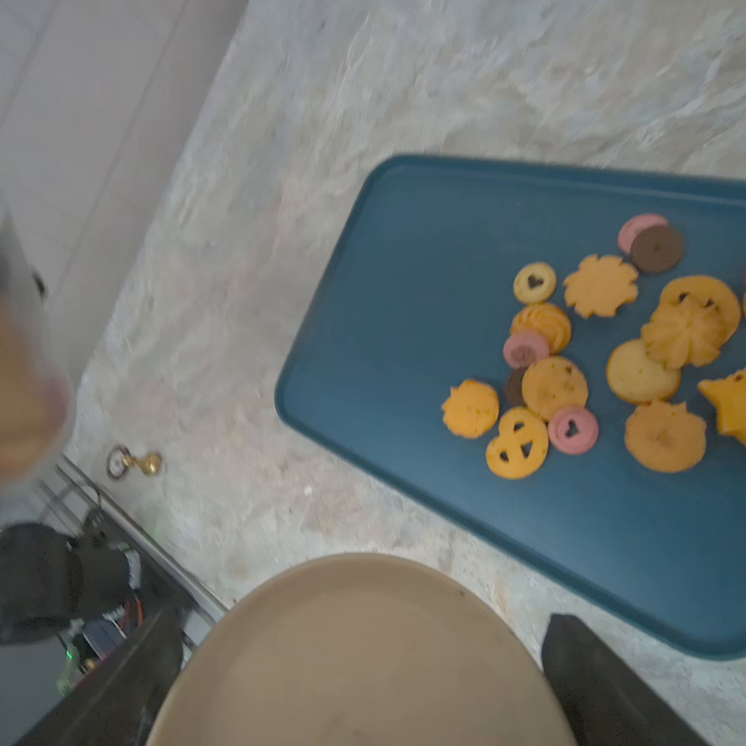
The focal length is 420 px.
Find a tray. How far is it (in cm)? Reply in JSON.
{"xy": [402, 310], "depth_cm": 38.0}
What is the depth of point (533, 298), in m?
0.32
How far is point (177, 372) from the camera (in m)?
0.51
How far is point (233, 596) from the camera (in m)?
0.40
